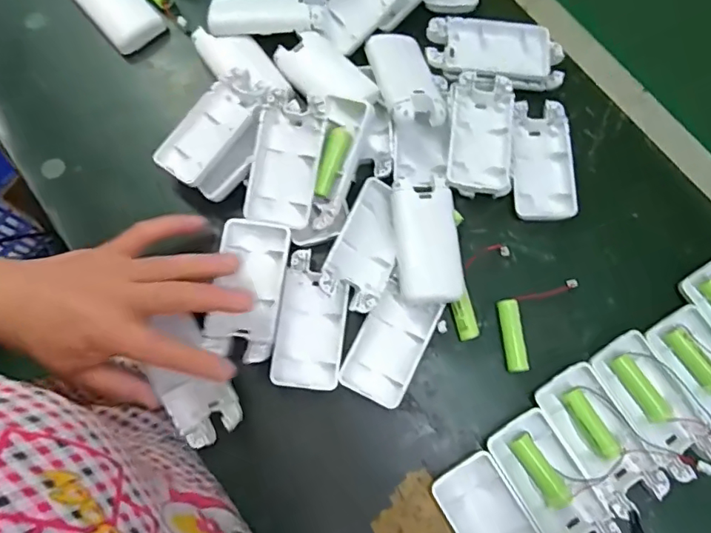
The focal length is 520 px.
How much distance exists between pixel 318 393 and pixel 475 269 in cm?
14.1

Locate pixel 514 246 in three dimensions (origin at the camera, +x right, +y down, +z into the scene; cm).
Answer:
(12.0, -1.5, 38.3)

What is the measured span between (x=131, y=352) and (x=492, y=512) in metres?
0.250

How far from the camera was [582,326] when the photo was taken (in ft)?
1.186

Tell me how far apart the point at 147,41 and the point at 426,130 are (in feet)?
0.786

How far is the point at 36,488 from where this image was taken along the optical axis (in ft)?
0.671

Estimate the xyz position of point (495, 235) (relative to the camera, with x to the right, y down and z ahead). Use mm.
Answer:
(107, -23, 387)

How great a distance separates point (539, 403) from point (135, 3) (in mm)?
442

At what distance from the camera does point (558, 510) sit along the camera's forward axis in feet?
1.096

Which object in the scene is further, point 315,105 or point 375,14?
point 375,14

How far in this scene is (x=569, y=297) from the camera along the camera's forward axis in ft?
1.214

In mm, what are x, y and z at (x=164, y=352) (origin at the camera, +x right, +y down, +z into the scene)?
(-118, 54, 330)

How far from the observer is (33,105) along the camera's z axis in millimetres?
429

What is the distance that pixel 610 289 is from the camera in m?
0.369

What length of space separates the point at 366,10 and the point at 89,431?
1.163ft

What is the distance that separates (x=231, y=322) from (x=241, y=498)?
0.384 feet

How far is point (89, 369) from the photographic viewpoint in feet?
1.145

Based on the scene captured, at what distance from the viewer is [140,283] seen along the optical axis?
1.110ft

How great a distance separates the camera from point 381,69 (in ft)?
1.310

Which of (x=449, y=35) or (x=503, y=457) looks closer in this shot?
(x=503, y=457)
